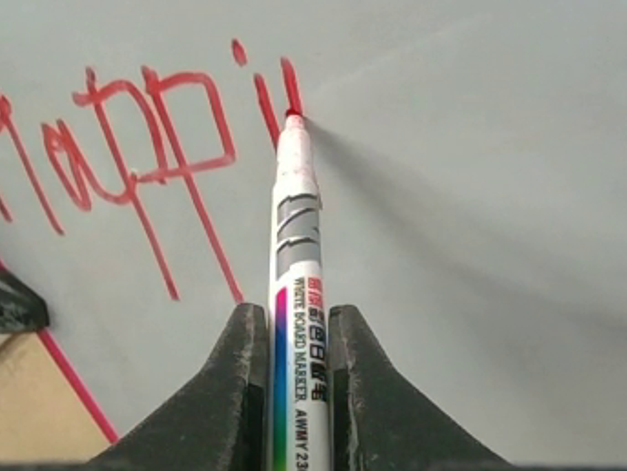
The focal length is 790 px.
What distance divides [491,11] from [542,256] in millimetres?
64

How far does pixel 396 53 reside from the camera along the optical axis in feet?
0.601

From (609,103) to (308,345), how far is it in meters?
0.089

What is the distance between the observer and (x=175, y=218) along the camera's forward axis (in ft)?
0.793

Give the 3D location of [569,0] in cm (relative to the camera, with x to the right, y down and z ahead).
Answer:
(5.3, -4.8, 16.2)

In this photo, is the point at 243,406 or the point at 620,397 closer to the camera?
the point at 243,406

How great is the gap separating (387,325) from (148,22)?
0.352 feet

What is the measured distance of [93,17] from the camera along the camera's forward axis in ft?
0.688

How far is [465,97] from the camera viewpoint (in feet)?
0.600

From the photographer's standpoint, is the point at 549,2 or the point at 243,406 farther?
the point at 549,2

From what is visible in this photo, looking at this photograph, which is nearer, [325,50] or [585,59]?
[585,59]

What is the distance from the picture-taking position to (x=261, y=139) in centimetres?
21.2

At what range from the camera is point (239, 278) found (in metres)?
0.247

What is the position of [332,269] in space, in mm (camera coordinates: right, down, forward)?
(5, 10, 228)

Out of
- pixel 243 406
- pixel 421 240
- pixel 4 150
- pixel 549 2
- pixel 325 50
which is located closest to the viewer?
pixel 243 406

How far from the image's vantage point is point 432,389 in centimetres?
24.0

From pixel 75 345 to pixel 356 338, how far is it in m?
0.193

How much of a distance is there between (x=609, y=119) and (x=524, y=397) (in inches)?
3.55

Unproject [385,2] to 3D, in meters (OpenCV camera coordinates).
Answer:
(0.016, -0.052, 0.177)

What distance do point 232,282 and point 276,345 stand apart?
0.383 feet

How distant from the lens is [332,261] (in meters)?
0.226

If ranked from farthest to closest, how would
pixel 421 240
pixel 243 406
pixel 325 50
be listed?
pixel 421 240, pixel 325 50, pixel 243 406

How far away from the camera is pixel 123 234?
25.6cm
